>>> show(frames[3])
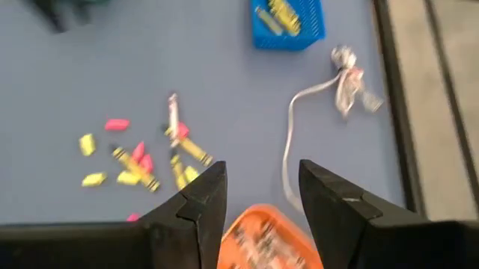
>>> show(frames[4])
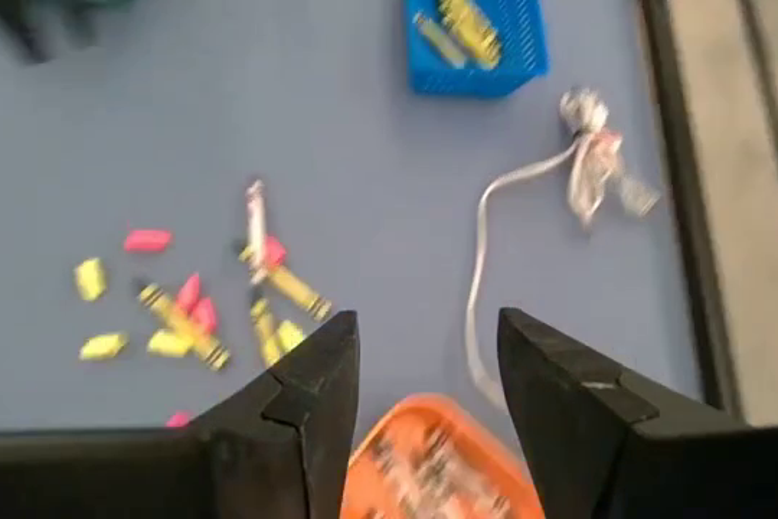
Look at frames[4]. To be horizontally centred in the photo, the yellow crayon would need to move right.
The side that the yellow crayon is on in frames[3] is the left.
